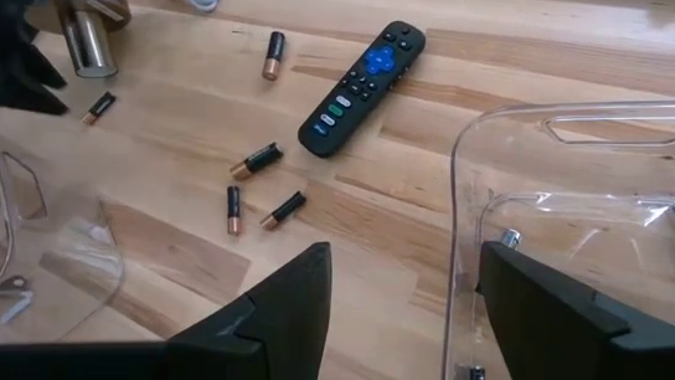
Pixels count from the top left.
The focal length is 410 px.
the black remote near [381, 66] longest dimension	14.0 cm
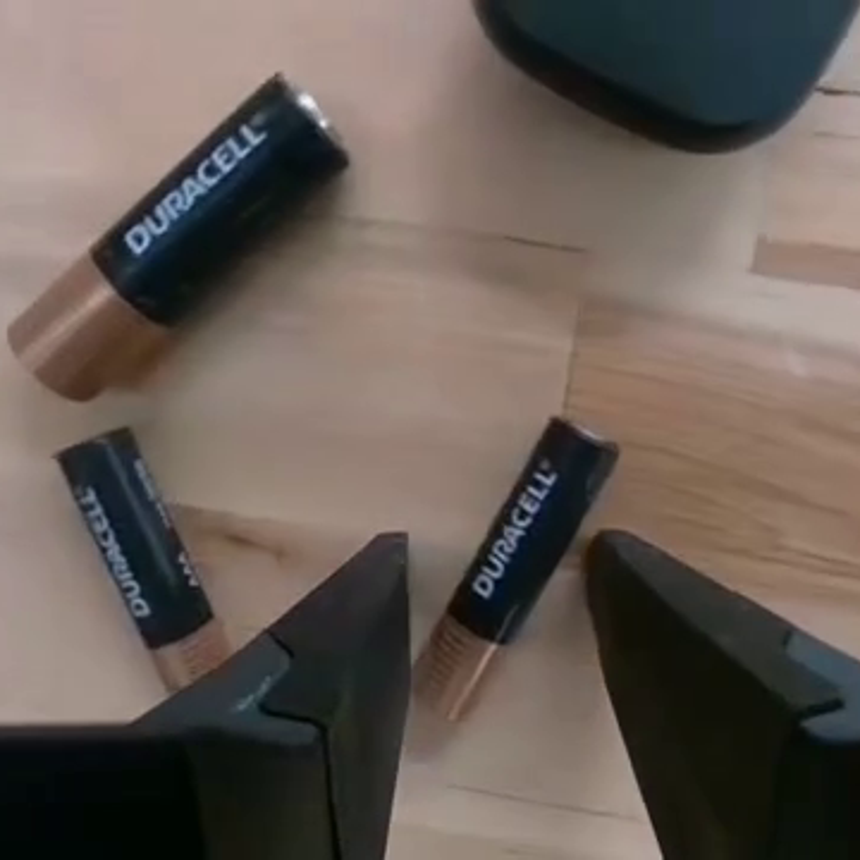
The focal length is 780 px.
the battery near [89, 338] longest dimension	4.8 cm
